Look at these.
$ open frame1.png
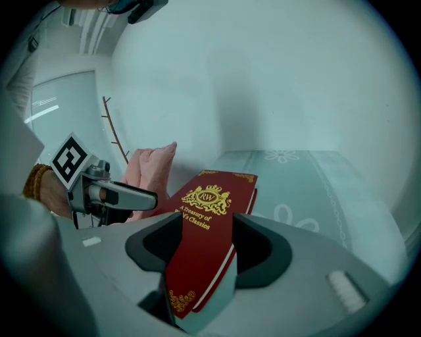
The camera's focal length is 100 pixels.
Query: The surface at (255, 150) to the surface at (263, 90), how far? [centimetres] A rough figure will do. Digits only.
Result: 29
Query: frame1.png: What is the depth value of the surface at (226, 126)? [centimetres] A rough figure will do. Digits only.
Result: 51
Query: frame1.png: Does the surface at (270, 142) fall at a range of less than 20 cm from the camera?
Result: no
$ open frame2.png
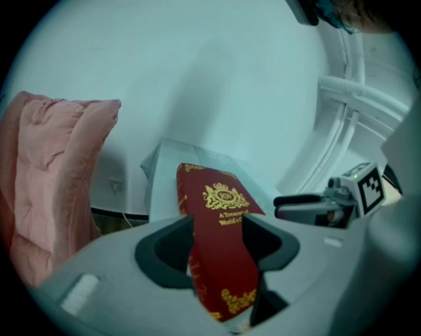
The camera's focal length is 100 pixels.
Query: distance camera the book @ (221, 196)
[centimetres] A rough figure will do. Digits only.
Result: 20
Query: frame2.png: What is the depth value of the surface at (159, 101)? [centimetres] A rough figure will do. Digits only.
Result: 34
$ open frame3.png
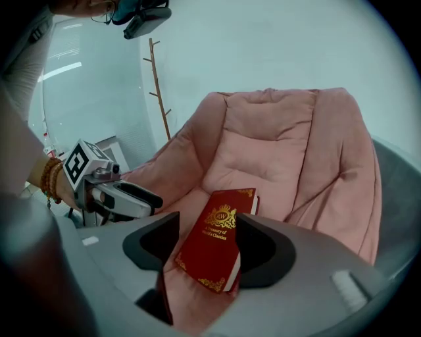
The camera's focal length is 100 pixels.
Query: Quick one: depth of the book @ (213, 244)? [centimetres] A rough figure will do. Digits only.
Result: 20
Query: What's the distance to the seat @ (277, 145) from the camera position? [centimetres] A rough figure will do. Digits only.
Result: 30
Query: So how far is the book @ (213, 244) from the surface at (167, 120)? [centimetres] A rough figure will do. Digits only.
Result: 133
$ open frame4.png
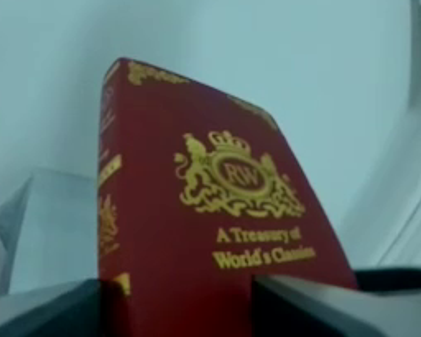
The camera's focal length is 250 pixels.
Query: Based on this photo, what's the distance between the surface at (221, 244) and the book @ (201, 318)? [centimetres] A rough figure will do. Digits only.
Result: 3
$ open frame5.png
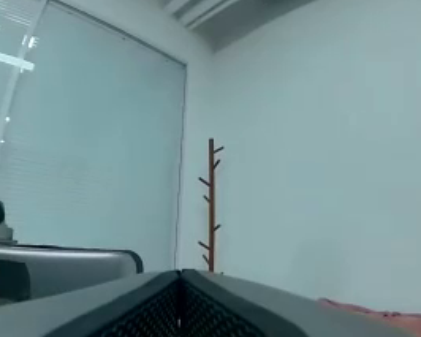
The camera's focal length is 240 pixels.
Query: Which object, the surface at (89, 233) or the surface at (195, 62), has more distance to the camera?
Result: surface at (195, 62)
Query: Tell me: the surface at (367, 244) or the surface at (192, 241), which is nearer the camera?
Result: surface at (367, 244)
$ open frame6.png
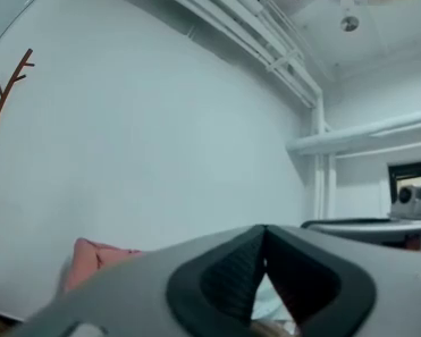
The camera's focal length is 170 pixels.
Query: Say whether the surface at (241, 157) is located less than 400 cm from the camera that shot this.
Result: yes
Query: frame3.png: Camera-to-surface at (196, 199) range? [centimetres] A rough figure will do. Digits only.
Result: 38
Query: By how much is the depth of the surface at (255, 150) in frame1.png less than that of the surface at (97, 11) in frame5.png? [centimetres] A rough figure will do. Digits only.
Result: 74
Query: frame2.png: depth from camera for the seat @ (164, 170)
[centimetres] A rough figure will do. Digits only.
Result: 26
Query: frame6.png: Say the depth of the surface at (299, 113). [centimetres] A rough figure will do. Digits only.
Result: 230
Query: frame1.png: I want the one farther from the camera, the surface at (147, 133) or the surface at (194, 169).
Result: surface at (147, 133)
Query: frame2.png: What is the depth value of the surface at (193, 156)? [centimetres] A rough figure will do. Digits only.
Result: 42
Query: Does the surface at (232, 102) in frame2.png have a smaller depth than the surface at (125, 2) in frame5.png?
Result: yes
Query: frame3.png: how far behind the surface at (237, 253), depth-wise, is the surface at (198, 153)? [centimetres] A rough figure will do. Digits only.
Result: 27
